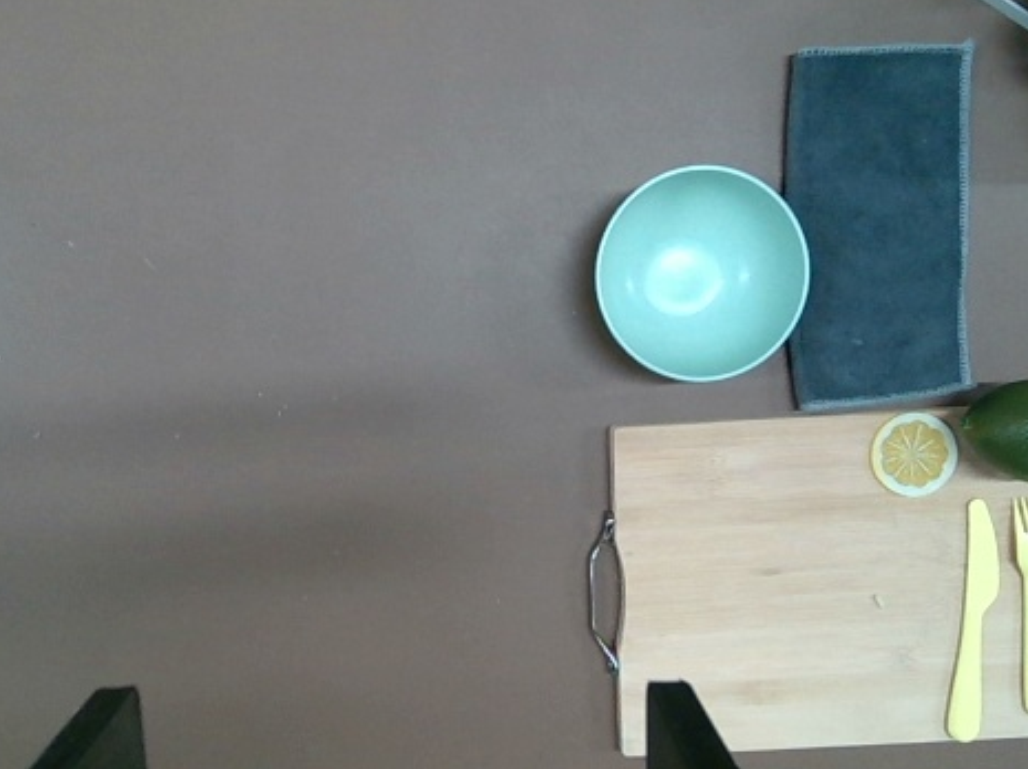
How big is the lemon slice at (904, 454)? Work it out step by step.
Actual span ≈ 5.9 cm
Edge pixels: (872, 454), (958, 454)
Span in pixels = 958 - 872 = 86 px
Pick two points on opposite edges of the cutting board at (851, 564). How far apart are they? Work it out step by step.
Actual span ≈ 23.4 cm
Edge pixels: (844, 415), (860, 742)
Span in pixels = √((860 - 844)² + (742 - 415)²) = 327 px
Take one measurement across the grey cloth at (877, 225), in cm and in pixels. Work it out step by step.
Actual span ≈ 23.8 cm
Edge pixels: (876, 403), (879, 47)
Span in pixels = √((879 - 876)² + (403 - 47)²) = 356 px
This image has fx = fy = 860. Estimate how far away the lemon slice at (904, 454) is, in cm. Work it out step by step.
Depth = focal length × actual span / span in pixels = 860 × 5.9 / 86 = 59.0 cm
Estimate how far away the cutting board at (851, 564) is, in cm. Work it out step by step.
Depth = focal length × actual span / span in pixels = 860 × 23.4 / 327 = 61.5 cm
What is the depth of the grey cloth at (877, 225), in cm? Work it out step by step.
Depth = focal length × actual span / span in pixels = 860 × 23.8 / 356 = 57.5 cm
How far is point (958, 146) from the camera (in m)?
0.569
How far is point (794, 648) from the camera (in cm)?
59.4
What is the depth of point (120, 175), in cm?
57.5
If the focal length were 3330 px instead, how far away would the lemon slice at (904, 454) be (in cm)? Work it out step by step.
Depth = focal length × actual span / span in pixels = 3330 × 5.9 / 86 = 228.5 cm
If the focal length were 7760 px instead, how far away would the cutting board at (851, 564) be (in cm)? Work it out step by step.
Depth = focal length × actual span / span in pixels = 7760 × 23.4 / 327 = 555.3 cm
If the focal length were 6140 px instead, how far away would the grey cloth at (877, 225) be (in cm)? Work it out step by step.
Depth = focal length × actual span / span in pixels = 6140 × 23.8 / 356 = 410.5 cm
